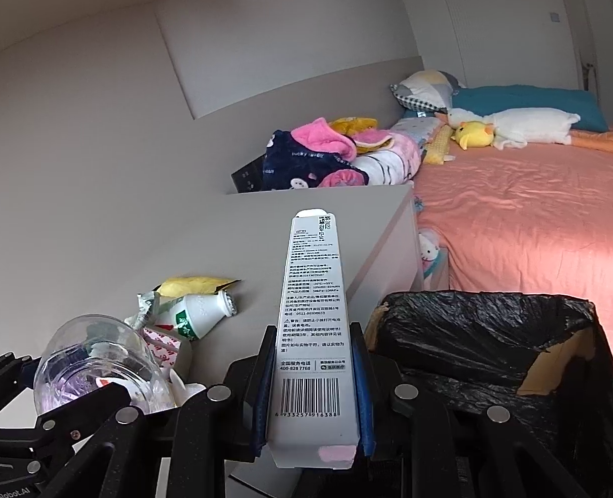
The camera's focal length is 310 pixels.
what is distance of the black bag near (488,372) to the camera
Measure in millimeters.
397 mm.

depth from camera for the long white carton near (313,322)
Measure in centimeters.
11.4 cm, roughly.

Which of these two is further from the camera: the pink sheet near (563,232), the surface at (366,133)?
It would be the surface at (366,133).

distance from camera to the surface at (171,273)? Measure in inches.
Estimated at 19.8 in.

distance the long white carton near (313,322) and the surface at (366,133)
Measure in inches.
They're about 38.8 in apart.

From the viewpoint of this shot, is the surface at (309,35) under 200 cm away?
yes

